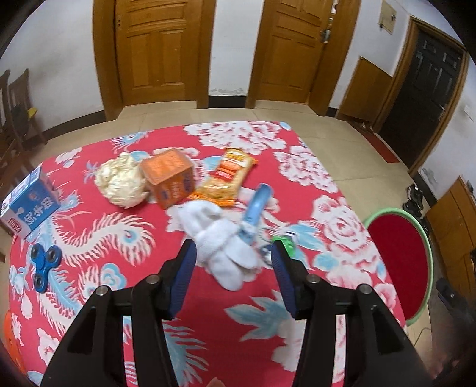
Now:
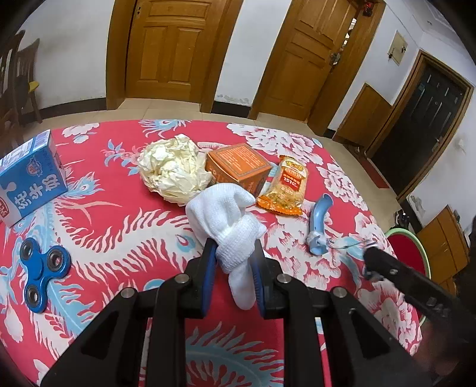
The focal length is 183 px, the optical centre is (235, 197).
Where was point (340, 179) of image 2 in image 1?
[304, 161]
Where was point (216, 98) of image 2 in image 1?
[210, 93]
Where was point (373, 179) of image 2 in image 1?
[381, 154]
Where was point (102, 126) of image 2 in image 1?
[84, 149]
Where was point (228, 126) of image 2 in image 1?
[185, 128]
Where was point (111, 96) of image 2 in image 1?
[109, 108]
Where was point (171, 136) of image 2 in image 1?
[133, 149]
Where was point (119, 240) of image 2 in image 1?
[90, 237]
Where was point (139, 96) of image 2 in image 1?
[136, 102]
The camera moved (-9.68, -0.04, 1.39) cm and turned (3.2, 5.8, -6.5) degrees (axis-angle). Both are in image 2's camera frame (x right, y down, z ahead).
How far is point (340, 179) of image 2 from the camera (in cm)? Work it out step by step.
Same point in image 1: (304, 161)
Lens distortion: too large to triangulate
Estimated depth ≈ 28.8 cm
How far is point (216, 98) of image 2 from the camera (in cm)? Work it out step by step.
Same point in image 1: (210, 93)
Lens distortion: too large to triangulate
Estimated depth ≈ 142.4 cm
